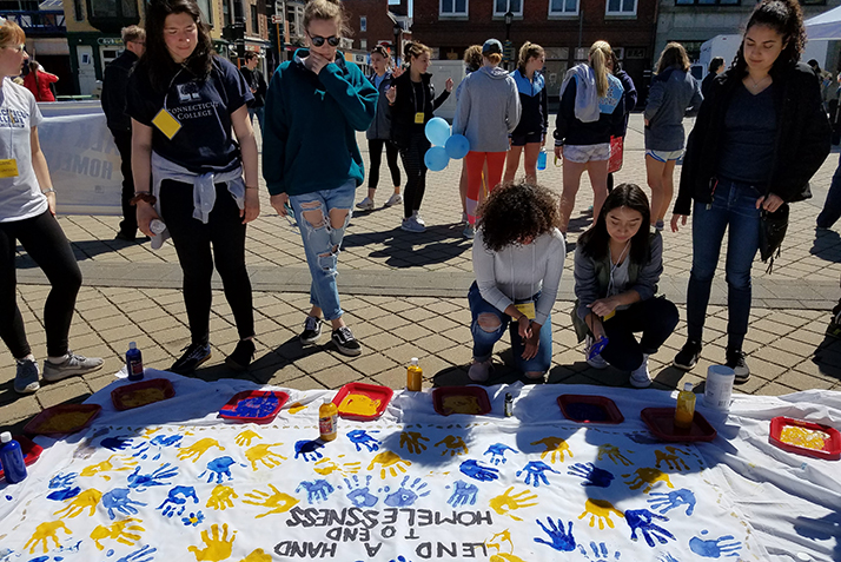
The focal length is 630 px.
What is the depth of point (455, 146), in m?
5.69
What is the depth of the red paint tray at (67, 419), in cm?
287.5
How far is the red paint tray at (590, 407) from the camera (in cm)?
299.3
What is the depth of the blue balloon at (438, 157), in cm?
582.4
